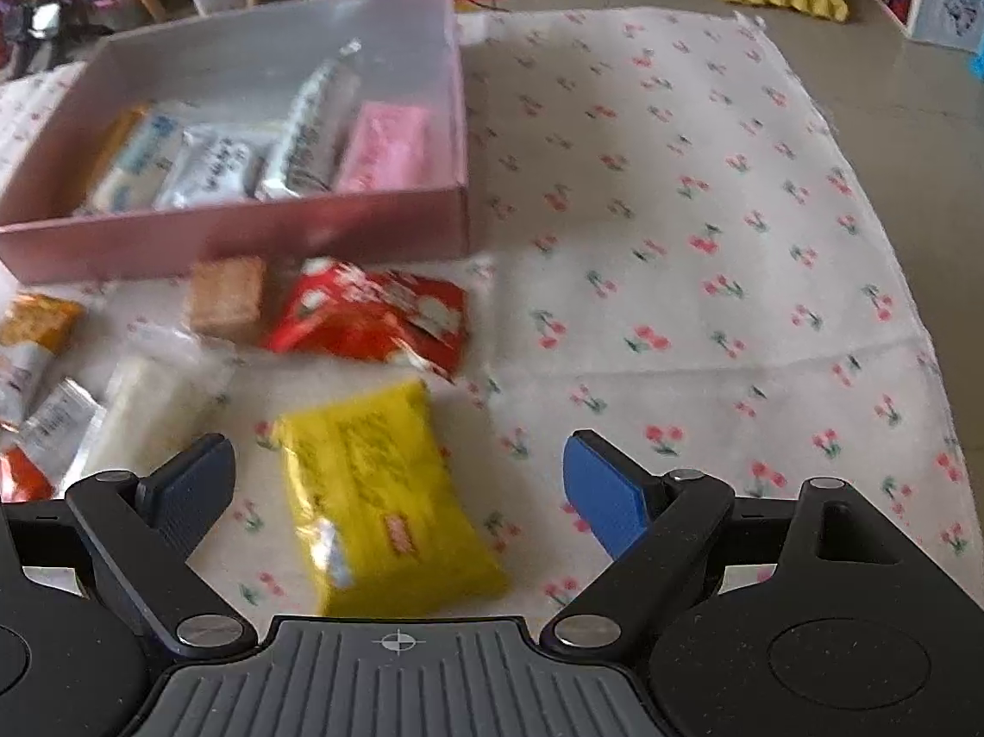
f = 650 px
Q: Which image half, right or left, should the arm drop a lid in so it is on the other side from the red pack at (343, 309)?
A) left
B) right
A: B
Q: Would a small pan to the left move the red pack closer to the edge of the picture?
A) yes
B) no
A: B
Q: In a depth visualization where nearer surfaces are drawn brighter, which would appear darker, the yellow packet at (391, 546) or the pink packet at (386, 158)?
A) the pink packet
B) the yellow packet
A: A
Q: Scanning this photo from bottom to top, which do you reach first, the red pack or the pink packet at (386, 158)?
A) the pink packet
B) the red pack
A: B
